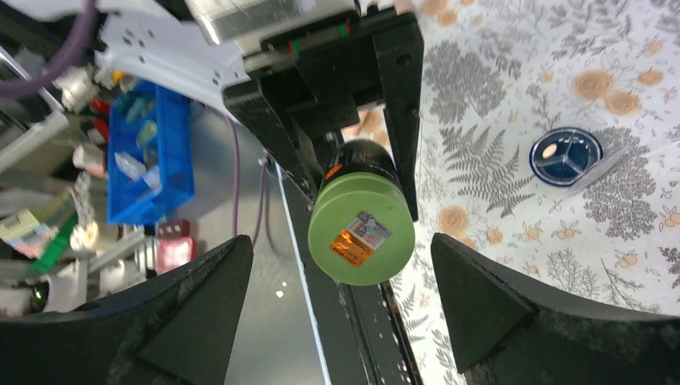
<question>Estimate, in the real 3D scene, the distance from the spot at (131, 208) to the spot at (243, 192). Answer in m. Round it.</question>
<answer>0.25 m</answer>
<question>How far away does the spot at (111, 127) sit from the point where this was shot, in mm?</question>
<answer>870 mm</answer>
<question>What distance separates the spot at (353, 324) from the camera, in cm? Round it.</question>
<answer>50 cm</answer>
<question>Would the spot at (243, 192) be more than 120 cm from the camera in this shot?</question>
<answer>no</answer>
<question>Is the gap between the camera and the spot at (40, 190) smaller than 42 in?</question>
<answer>no</answer>
